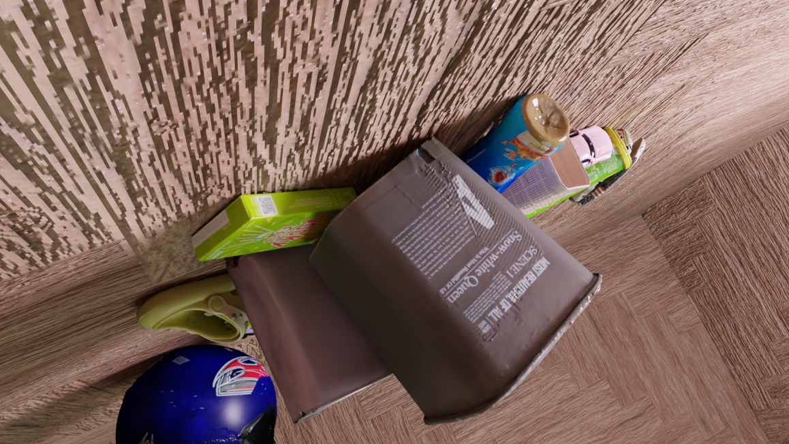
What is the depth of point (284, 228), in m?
0.601
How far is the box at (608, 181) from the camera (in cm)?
104.8
